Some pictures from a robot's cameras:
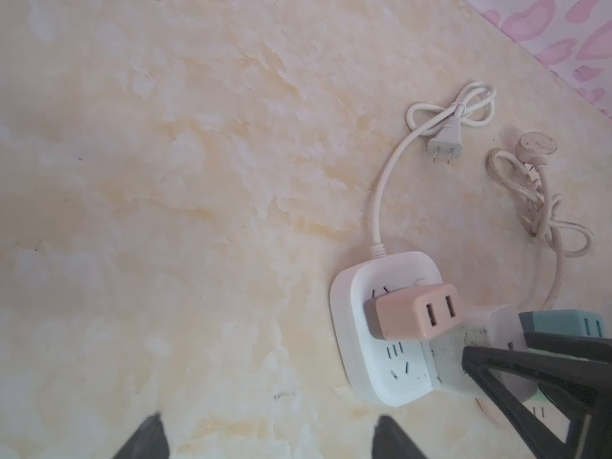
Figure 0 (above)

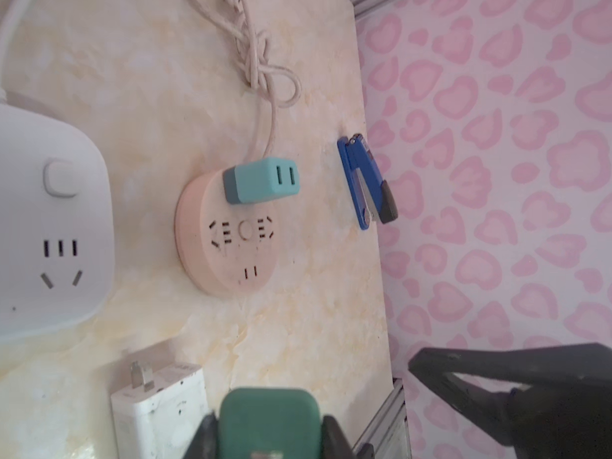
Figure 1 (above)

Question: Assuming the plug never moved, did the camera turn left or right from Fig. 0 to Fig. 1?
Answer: Right

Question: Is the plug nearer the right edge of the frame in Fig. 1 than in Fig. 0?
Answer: No

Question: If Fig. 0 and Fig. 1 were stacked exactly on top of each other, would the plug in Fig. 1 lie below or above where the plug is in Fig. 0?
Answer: Above

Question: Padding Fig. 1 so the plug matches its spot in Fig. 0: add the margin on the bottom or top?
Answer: Top

